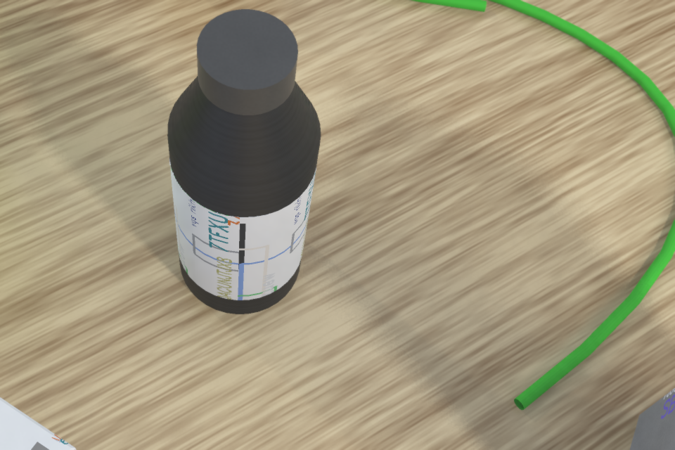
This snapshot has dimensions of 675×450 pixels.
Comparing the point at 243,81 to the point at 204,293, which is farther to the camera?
the point at 204,293

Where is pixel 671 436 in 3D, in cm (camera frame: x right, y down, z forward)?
(12.0, 7.6, 34.1)

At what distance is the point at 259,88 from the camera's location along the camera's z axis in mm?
275

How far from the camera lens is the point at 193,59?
0.45m

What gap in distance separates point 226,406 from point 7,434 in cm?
10.4

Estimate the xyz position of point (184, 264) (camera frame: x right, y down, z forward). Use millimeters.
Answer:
(-61, 16, 380)

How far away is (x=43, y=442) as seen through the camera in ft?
0.95

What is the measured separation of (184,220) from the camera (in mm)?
343

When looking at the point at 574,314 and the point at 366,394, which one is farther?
the point at 574,314

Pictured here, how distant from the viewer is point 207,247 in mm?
346

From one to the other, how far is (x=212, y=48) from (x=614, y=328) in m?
0.22

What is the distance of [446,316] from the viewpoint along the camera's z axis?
1.327 feet

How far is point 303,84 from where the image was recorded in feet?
1.49

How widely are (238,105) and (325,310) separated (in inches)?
5.53

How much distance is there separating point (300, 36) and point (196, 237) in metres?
0.16

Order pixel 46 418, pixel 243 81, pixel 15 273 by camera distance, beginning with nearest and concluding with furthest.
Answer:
1. pixel 243 81
2. pixel 46 418
3. pixel 15 273

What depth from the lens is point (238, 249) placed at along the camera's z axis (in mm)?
341

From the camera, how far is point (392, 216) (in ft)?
1.39

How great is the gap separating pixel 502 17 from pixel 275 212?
22.0 centimetres

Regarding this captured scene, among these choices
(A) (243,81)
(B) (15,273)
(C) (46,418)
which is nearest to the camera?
(A) (243,81)

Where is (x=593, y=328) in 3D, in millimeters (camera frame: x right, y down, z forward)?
(110, 45, 409)

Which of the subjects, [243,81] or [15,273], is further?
[15,273]
